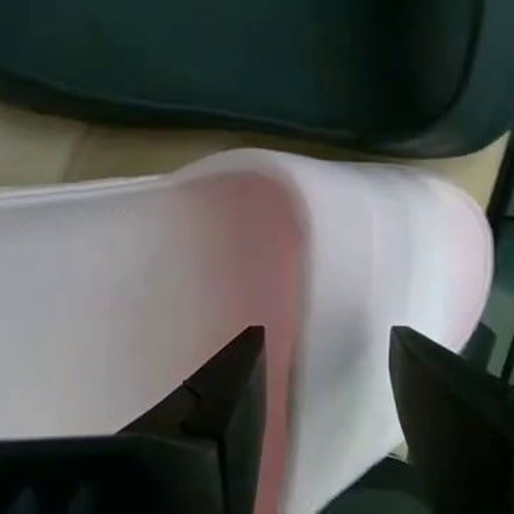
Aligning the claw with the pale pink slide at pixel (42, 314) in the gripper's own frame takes 2.8 inches to the left and 0.2 inches up.
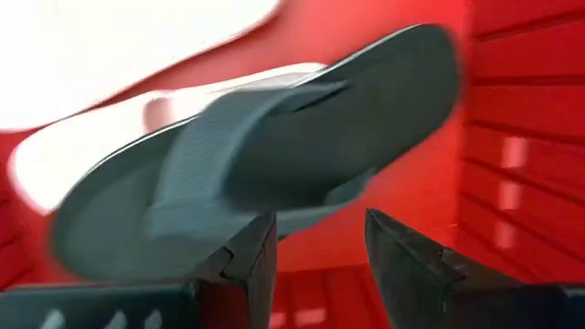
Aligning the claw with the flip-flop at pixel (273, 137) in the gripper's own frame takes 1.0 inches to the left and 0.2 inches up.
